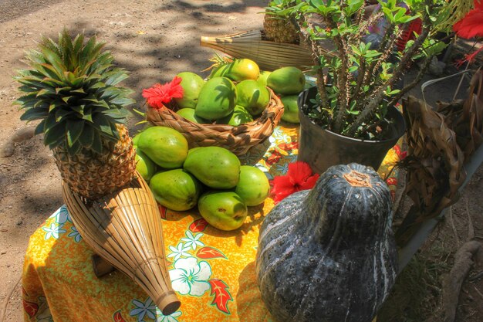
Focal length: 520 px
Please determine how far apart the pineapple at column 80, row 112 and the wicker basket at column 127, row 237 are.
[a] 23.6 centimeters
[b] 49.6 centimeters
[c] 219.2 centimeters
[d] 104.2 centimeters
a
Work out which of pixel column 322, row 153 and the wicker basket at column 127, row 237 is closer to the camera.
[a] pixel column 322, row 153
[b] the wicker basket at column 127, row 237
b
how far the black plastic planter at column 339, row 144 from the pile of green papaya at column 199, row 177
[a] 129.7 centimeters
[b] 30.1 centimeters
[c] 62.5 centimeters
[d] 14.5 centimeters
b
What's the depth of the black plastic planter at column 339, row 144 in this frame?
[a] 217.6 centimeters
[b] 105.0 centimeters
b
Checking: how far is the pile of green papaya at column 199, row 177 from my camera right now?
[a] 109.7 centimeters
[b] 216.8 centimeters
a
Which is nearer in depth, pixel column 309, row 220 or pixel column 220, row 252?
[a] pixel column 309, row 220
[b] pixel column 220, row 252
a
i need the depth for the pineapple at column 80, row 112
[a] 48.0 centimeters
[b] 26.3 centimeters
[c] 87.7 centimeters
c
